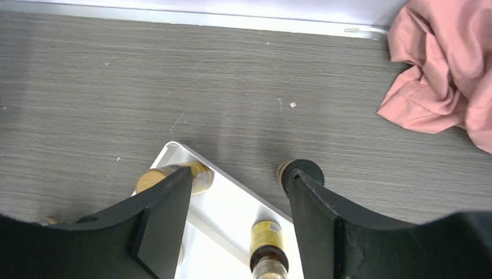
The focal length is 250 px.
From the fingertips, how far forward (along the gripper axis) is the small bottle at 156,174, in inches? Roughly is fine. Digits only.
1

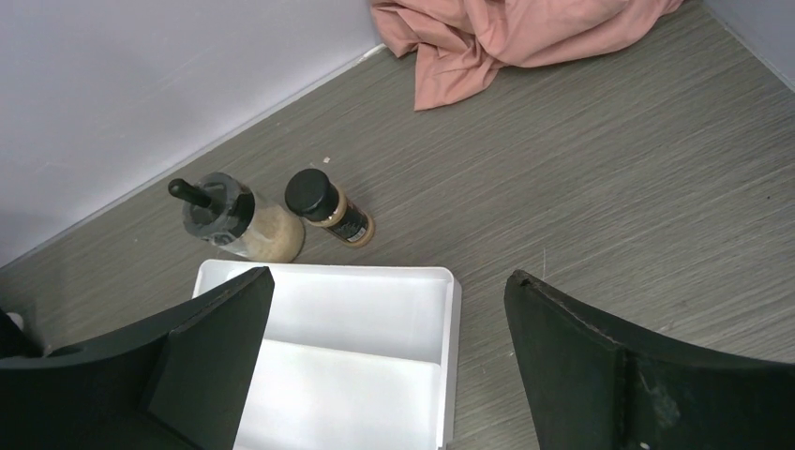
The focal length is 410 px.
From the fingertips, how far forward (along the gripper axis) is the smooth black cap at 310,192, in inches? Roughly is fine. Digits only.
6

